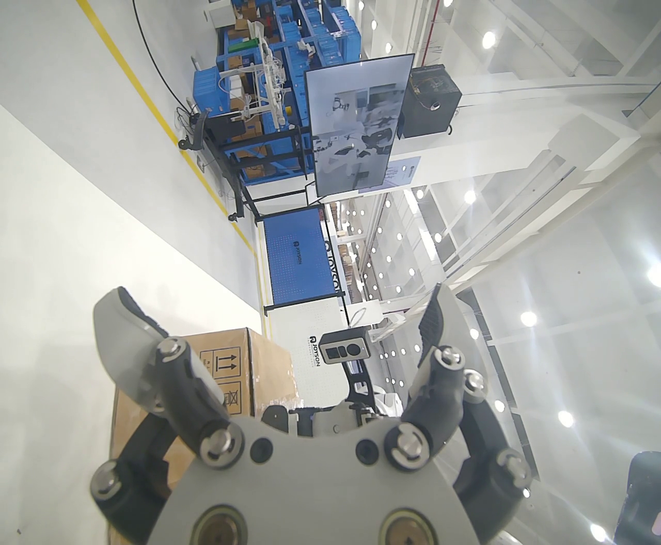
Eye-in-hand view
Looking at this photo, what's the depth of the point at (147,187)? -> That's 1.37m.
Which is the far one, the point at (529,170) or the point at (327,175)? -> The point at (529,170) lies farther out.
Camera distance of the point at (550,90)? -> I'd estimate 3.05m.
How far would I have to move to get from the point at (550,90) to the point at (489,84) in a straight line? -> Straight line: 0.86m.
